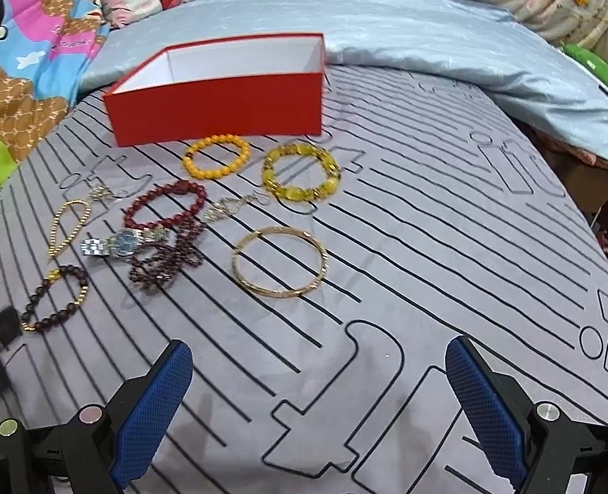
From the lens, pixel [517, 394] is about 7.1 cm away.
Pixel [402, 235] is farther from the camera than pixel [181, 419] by 8.0 cm.
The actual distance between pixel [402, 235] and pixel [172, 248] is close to 16.1 cm.
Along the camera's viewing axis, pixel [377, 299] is 19.7 cm out.
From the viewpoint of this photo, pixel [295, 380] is 16.6 cm away.
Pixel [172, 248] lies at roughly 22.2 cm from the camera.
